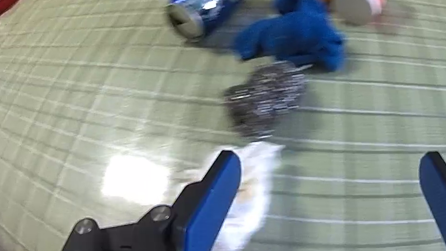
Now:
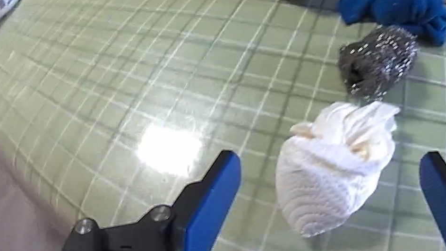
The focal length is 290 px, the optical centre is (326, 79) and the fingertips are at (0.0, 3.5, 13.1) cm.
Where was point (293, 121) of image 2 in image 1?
[192, 165]
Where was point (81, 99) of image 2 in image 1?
[26, 157]
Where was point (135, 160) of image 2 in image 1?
[72, 210]
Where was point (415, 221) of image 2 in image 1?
[307, 250]
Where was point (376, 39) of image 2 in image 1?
[256, 79]
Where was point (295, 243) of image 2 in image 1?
out of view
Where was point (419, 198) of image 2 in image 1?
[310, 227]
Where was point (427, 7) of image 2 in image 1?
[311, 36]
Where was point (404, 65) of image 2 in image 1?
[287, 102]
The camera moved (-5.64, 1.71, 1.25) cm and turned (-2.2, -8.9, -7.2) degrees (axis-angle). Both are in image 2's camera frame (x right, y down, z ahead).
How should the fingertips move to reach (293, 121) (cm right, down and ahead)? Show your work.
In image 1: (192, 165)
Lens distortion: too large to triangulate
Depth ≈ 21.2 cm
Right of the camera = (x - centre x) × depth / focal length = (293 - 326) × 21.2 / 290 = -2.4 cm
Down from the camera = (y - centre y) × depth / focal length = (121 - 79) × 21.2 / 290 = 3.1 cm
From the fingertips = (right, down, depth) - fingertips = (-2.4, 3.1, 21.2) - (0.0, 3.5, 13.1) = (-2.4, -0.4, 8.1) cm
Would closing now pinch that exact spot? no
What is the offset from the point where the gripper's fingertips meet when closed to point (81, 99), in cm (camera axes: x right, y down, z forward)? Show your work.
In image 1: (26, 157)
Lens distortion: too large to triangulate
Depth ≈ 21.2 cm
Right of the camera ≈ -24.4 cm
Down from the camera ≈ 1.9 cm
From the fingertips = (right, down, depth) - fingertips = (-24.4, 1.9, 21.2) - (0.0, 3.5, 13.1) = (-24.4, -1.6, 8.1) cm
Would closing now pinch that exact spot? no
